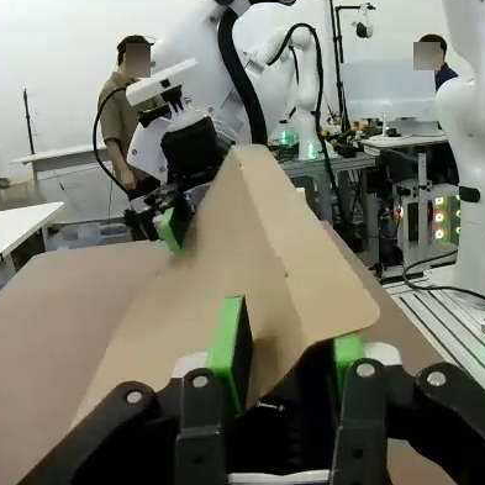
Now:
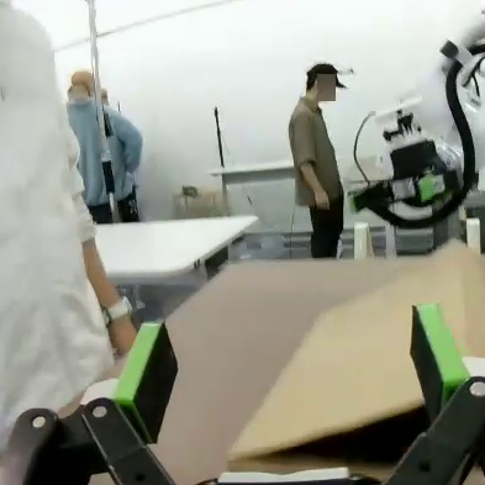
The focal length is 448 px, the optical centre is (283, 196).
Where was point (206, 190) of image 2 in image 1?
[19, 181]
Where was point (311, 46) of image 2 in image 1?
[124, 22]
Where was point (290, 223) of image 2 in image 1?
[107, 209]
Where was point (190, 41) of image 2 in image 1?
[1, 21]
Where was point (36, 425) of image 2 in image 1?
on the gripper
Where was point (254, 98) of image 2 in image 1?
[65, 78]
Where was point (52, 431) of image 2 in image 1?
on the gripper
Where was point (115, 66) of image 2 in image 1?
out of view
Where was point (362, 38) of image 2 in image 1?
[176, 13]
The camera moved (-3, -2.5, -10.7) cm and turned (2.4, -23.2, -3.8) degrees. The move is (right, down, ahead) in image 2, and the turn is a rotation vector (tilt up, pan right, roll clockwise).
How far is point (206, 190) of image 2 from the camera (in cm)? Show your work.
In image 1: (19, 181)
Lens distortion: too large to triangulate
Estimated depth ~ 462.9 cm
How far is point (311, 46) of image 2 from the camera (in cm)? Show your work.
In image 1: (124, 22)
Lens distortion: too large to triangulate
Estimated depth ~ 410.2 cm
